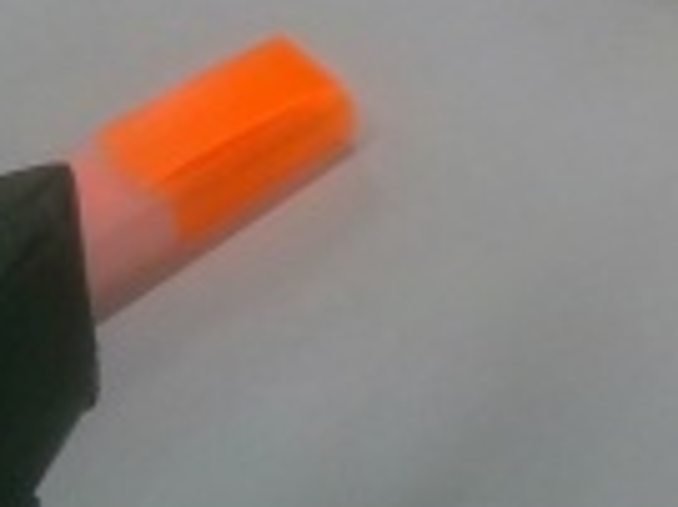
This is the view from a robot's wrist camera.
Question: Guess how far the highlighter seen at (223, 143) is from the lens. (in centimetres) Leave out the unit.
Answer: 18.8

Question: Range to the surface at (409, 228) (centimetres)? Leave out the unit.
Answer: 19.4

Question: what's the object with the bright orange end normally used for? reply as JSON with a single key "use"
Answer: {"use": "marking text in a bright colour"}

Question: Between the surface at (394, 293) and the surface at (595, 273), what's the distance (centimetres)? Leave out the unit.
Answer: 3.5

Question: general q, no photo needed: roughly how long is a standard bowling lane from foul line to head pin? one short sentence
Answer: It's 60 feet, or about 18.3 metres, from the foul line to the head pin.

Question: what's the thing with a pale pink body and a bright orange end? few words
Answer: looks like an orange highlighter

Question: Between the highlighter seen at (223, 143) and the surface at (107, 52), what's the distance (centimetres)? Leave out the unit.
Answer: 4.5

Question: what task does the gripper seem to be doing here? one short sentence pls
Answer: It seems to be picking up or handling a highlighter on a plain grey surface.

